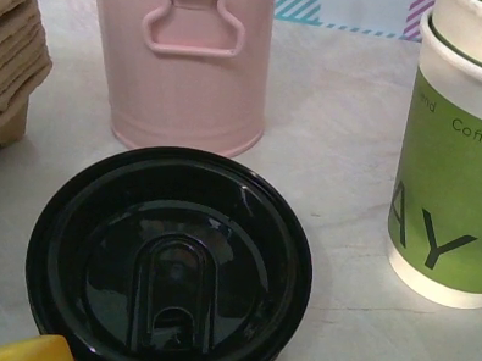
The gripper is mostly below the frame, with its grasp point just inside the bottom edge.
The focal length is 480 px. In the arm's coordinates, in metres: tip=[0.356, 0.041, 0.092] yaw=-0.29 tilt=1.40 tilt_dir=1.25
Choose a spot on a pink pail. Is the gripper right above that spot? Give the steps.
Pink pail: at (182, 31)
Going straight down, the gripper lands: below the image
Offset right in the image: about -0.057 m
Offset up in the image: about 0.160 m
Image right, in the arm's axes = (cos(yaw), sin(yaw)) = (cos(-0.29), sin(-0.29)) = (0.958, -0.286)
Image up, in the arm's axes = (-sin(yaw), cos(yaw)) = (0.286, 0.958)
Move = offset right * image right + offset up * image up = -0.057 * (0.958, -0.286) + 0.160 * (0.286, 0.958) = (-0.009, 0.170) m
New position = tip + move = (0.356, 0.041) + (-0.009, 0.170) = (0.347, 0.211) m
Distance to move = sqrt((-0.009)^2 + 0.170^2) = 0.170 m
Lined up (within 0.02 m)? 0.170 >= 0.02, so no
